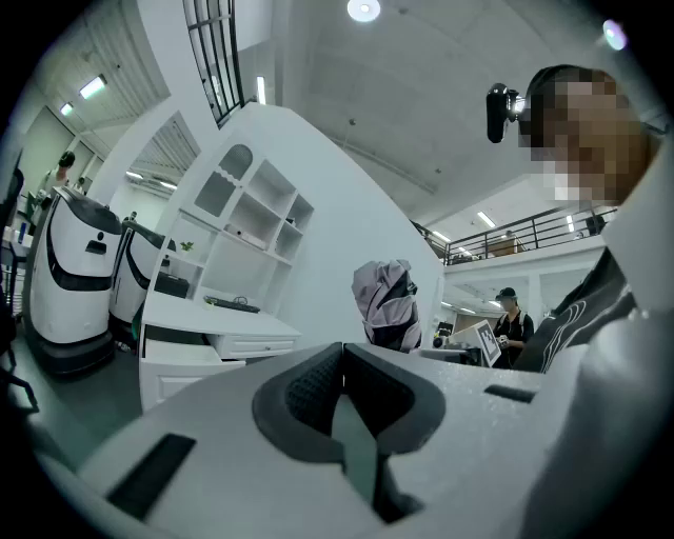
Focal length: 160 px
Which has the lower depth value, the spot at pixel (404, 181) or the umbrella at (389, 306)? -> the umbrella at (389, 306)
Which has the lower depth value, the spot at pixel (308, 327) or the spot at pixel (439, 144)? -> the spot at pixel (308, 327)
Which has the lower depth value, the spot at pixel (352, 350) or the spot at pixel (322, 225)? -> the spot at pixel (352, 350)
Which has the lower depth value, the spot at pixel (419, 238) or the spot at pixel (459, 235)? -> the spot at pixel (419, 238)
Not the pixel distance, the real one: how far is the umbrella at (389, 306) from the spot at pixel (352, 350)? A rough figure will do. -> 0.1 metres
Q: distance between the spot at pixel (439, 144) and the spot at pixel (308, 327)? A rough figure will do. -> 5.5 metres
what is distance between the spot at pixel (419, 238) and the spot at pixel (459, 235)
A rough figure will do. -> 5.4 metres
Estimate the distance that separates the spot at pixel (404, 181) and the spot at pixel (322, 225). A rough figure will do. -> 5.0 metres
